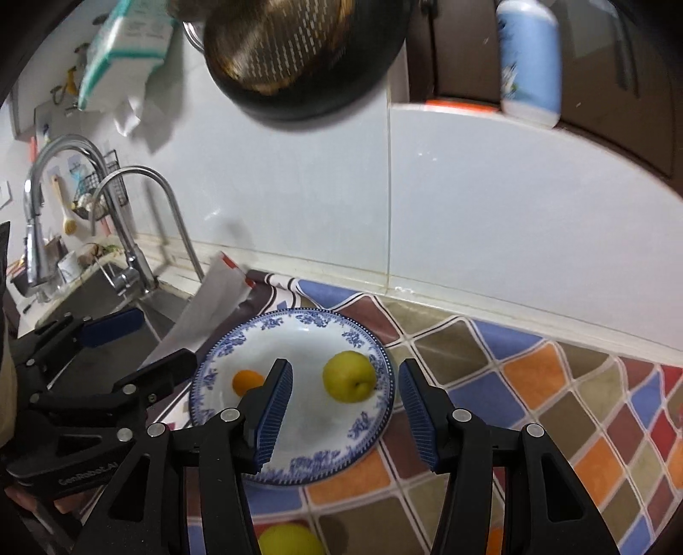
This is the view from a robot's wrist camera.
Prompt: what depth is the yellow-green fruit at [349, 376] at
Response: 22.2 centimetres

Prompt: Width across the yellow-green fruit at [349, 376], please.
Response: 4.9 centimetres

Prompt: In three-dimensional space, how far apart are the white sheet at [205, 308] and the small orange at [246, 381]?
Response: 13.3 centimetres

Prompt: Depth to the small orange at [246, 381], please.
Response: 24.0 centimetres

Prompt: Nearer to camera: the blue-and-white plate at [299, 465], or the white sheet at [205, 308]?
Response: The blue-and-white plate

